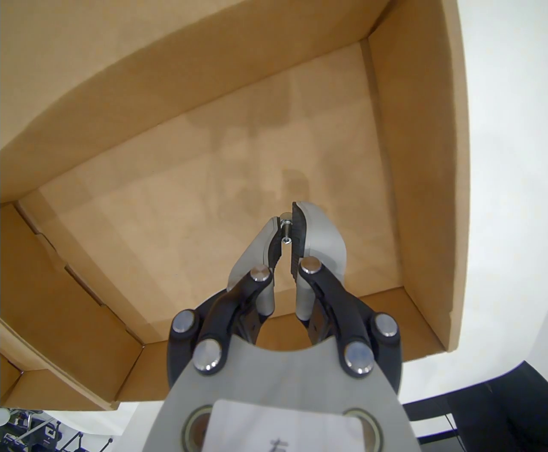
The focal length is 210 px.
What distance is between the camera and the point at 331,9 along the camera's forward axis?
0.08m

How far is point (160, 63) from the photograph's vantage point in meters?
0.07

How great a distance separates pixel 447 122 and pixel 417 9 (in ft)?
0.15

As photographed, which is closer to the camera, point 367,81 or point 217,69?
point 217,69

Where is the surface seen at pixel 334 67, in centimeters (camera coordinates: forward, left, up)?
(12.4, -3.2, 9.2)

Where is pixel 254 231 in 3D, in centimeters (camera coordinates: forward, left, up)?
(17.1, 2.2, -1.2)

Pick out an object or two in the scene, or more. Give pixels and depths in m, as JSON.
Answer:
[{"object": "small metal bolt", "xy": [285, 235], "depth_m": 0.124}]

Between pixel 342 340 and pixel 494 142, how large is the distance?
0.19 metres

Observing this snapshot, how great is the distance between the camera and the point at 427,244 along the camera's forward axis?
0.13 m

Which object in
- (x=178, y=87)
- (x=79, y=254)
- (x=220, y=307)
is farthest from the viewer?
(x=79, y=254)

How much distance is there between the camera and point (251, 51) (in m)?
0.09

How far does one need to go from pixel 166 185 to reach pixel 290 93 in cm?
11.2

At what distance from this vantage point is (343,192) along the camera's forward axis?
0.16 meters

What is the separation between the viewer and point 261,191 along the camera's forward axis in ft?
0.51

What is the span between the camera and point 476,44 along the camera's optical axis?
4.79 inches

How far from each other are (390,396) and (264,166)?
0.14 meters

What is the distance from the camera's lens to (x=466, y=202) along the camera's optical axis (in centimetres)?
9.4

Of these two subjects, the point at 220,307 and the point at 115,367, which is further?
the point at 115,367
